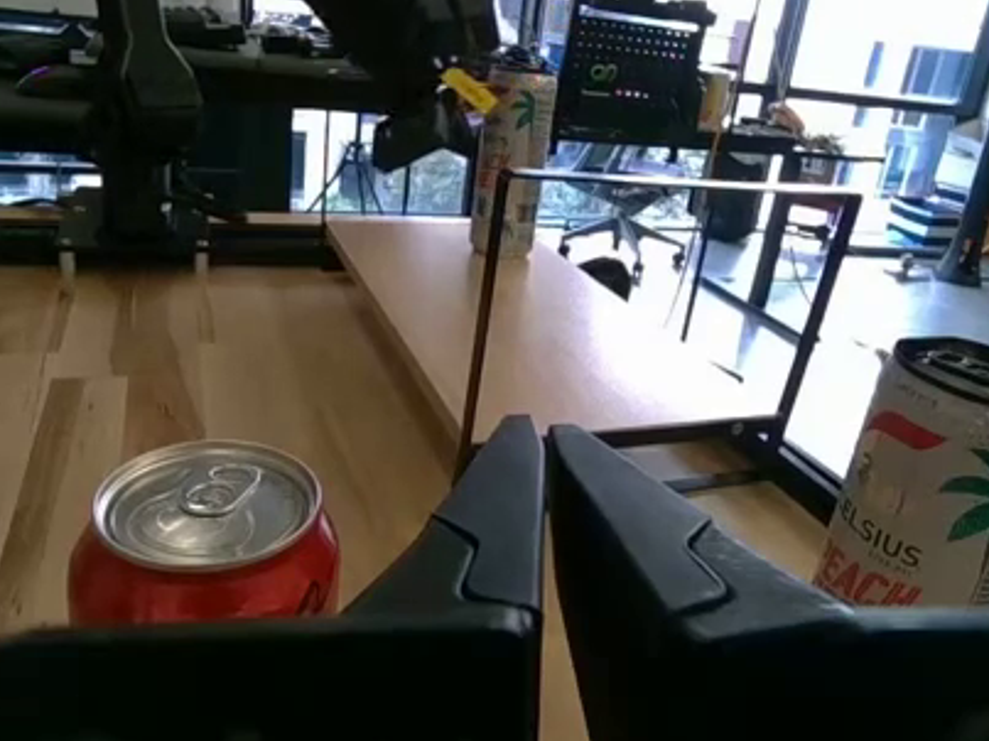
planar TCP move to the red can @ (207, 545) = Left 2.9 inches / down 2.2 inches
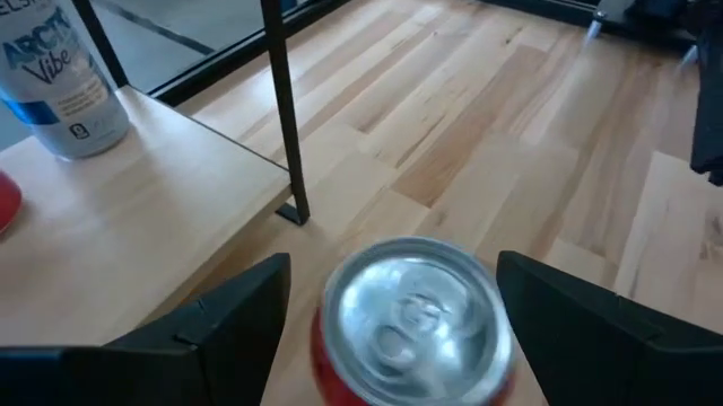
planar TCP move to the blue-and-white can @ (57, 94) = Left 7.8 inches / up 1.7 inches
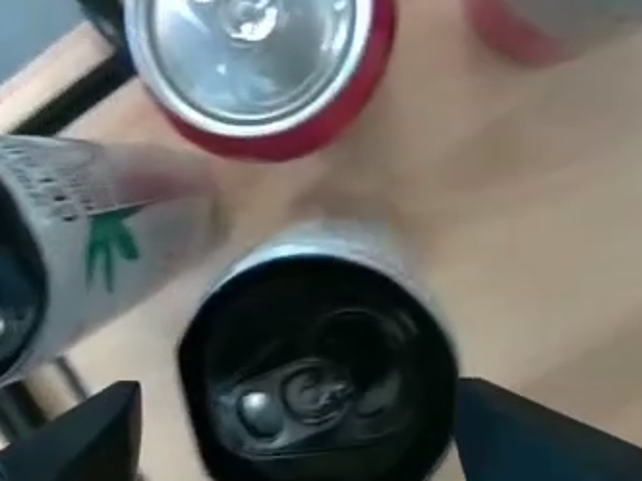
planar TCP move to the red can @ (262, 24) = Left 0.3 inches / up 2.6 inches
